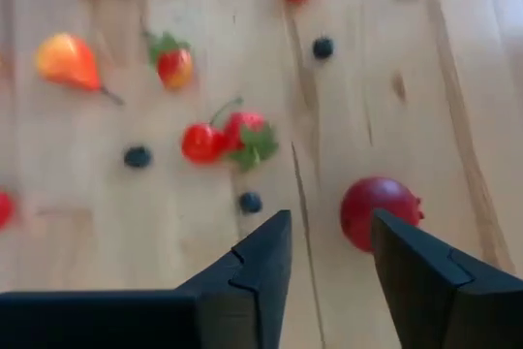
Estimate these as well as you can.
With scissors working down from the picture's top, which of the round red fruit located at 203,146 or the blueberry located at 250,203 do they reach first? the round red fruit
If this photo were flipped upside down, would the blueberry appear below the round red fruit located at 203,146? no
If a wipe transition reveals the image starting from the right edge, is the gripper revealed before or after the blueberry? before
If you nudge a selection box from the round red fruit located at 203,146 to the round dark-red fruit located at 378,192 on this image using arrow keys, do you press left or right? right
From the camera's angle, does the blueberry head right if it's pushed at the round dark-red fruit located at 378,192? yes
